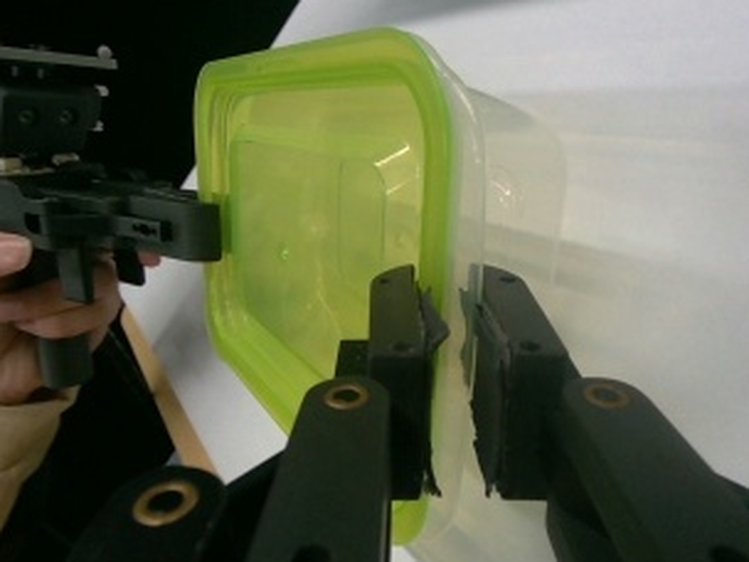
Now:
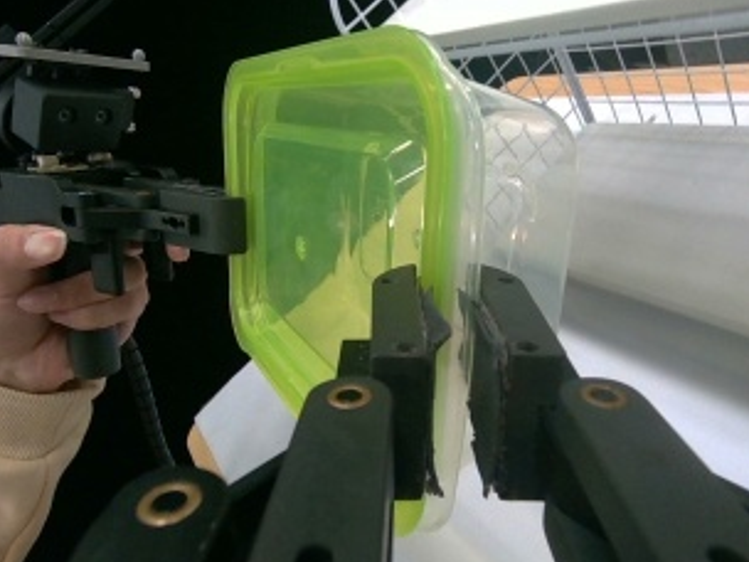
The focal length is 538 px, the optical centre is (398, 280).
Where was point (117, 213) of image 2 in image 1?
moved
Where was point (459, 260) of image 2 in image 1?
moved
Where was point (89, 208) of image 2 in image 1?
moved
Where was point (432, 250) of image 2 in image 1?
moved
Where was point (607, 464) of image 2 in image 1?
on the gripper
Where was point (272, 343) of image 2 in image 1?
moved
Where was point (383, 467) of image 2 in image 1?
on the gripper
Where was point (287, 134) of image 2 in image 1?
moved
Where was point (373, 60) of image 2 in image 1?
moved
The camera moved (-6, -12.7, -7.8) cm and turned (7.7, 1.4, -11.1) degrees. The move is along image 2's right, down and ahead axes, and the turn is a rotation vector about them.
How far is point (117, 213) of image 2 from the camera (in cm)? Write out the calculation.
In image 1: it moved, so can't triangulate
Depth by eye ≈ 22.5 cm
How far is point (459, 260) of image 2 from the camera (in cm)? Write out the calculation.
In image 1: it moved, so can't triangulate
Depth by eye ≈ 9.7 cm
